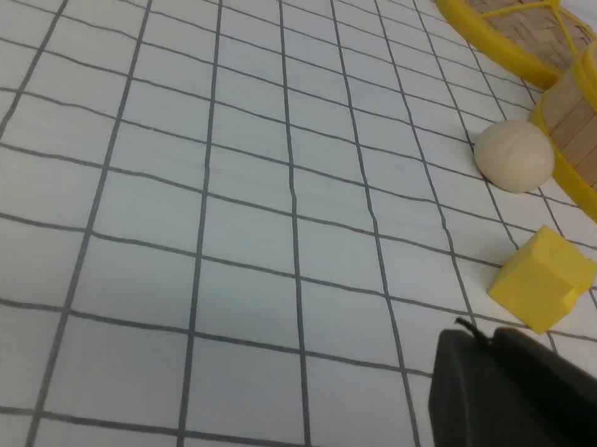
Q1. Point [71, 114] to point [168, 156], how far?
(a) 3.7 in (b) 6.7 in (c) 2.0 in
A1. (c)

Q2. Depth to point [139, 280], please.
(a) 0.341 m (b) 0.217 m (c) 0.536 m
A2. (b)

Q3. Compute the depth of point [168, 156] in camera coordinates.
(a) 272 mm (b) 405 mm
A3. (a)

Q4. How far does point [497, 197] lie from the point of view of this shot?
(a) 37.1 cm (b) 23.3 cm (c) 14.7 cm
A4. (a)

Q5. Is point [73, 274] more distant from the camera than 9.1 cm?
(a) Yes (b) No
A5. (a)

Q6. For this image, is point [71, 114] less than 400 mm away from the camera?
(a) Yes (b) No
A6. (a)

